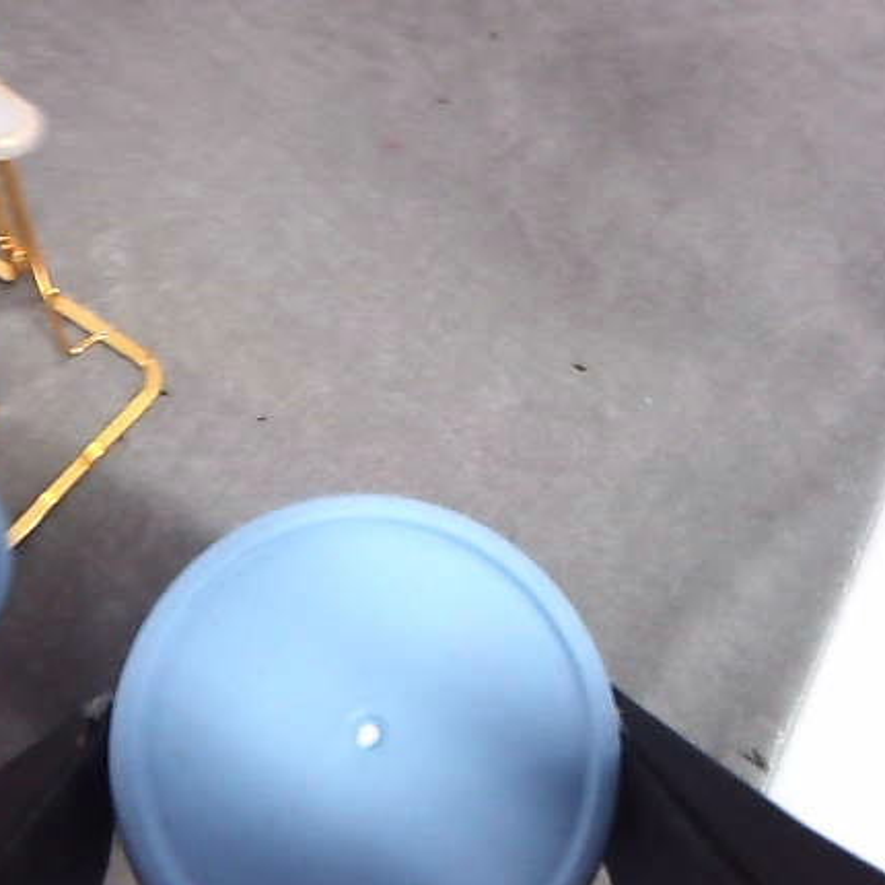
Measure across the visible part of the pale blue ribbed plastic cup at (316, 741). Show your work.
Actual size ≈ 5.6 cm
Edge pixels: (112, 741), (618, 741)
Size in the image = 618 - 112 = 506 px
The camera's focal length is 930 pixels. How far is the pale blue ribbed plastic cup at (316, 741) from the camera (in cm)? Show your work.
Distance = focal length × actual size / size in the image = 930 × 5.6 / 506 = 10.3 cm
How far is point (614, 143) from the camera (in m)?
0.44
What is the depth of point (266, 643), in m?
0.11
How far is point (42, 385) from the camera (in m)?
0.35
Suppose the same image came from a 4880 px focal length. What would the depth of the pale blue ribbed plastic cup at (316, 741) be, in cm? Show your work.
Distance = focal length × actual size / size in the image = 4880 × 5.6 / 506 = 54.0 cm
